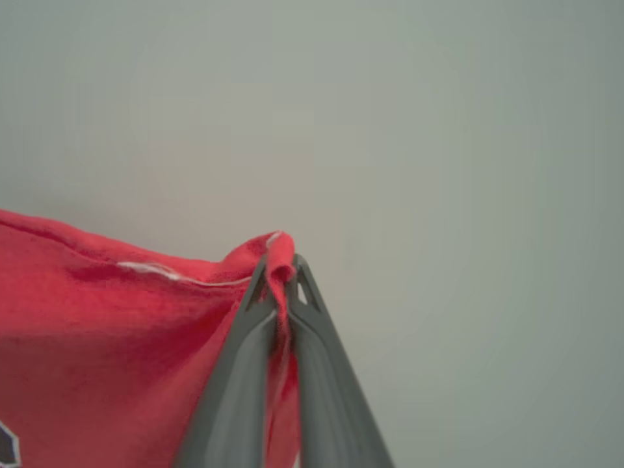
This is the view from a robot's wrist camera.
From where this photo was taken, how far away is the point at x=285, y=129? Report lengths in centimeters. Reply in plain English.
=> The point at x=285, y=129 appears at a camera distance of 33.6 centimeters.
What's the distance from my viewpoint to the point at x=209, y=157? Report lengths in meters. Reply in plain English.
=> In this image, the depth of the point at x=209, y=157 is roughly 0.358 meters.
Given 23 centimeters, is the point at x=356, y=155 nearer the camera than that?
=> no
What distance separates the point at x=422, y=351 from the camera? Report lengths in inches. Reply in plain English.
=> Seen from the camera, the point at x=422, y=351 lies at a depth of 15.4 inches.
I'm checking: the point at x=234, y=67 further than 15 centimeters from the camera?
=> yes
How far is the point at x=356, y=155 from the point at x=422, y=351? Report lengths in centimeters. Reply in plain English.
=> The distance of the point at x=356, y=155 from the point at x=422, y=351 is about 24.0 centimeters.
